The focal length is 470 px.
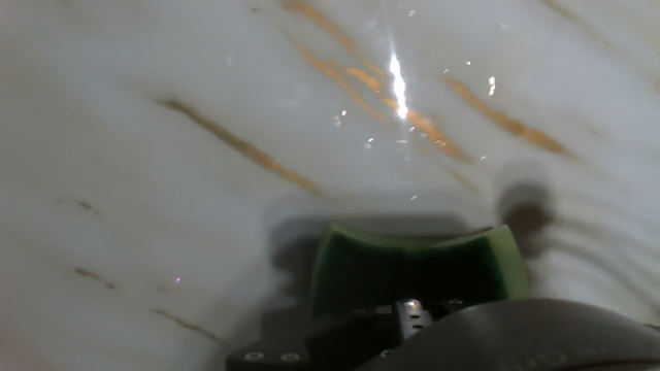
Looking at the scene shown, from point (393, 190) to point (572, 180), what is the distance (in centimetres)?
8.9

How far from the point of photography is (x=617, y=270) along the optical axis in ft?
0.769

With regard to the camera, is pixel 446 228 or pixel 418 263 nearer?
pixel 418 263

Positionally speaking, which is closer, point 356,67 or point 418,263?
point 418,263

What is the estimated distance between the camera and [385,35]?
0.754ft

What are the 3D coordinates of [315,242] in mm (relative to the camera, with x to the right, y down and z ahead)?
(-11, 28, 238)

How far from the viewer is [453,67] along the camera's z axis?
230mm

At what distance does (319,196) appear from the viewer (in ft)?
0.775

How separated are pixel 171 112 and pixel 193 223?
57 millimetres

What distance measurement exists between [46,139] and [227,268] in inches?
4.40

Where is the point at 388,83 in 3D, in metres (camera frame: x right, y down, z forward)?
(0.026, -0.051, 0.231)

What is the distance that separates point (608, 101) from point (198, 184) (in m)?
0.207

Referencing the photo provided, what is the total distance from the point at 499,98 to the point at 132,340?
0.735ft

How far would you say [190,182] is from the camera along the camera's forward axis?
0.237 meters

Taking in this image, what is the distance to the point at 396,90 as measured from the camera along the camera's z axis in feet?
0.760

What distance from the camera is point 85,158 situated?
0.237 metres

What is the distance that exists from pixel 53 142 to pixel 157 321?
105mm

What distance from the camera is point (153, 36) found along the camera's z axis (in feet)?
0.763

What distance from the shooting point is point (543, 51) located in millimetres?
228

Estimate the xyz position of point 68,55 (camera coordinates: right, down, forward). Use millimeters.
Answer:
(-134, -66, 234)

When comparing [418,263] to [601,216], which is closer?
[418,263]
